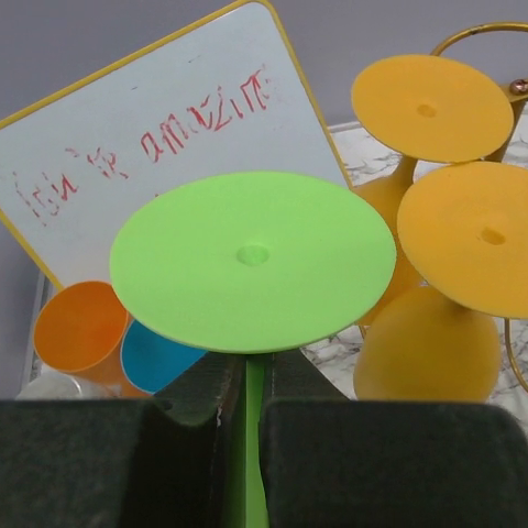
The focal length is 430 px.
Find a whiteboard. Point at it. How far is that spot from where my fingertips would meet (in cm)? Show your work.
Where the fingertips would meet: pixel (262, 324), depth ≈ 14.9 cm
Whiteboard: pixel (210, 101), depth ≈ 45.6 cm
Ahead = object depth − fingertip depth = 45.6 − 14.9 = 30.7 cm
Right of the fingertips ≈ -6.9 cm
Down from the fingertips ≈ -19.7 cm
Straight-line distance = √(ahead² + right² + down²) = √(30.7² + (-6.9)² + (-19.7)²) = 37.1 cm
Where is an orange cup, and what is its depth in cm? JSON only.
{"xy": [81, 325], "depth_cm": 40.9}
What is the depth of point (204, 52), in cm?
44.2
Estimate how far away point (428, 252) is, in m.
0.161
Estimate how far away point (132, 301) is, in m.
0.100
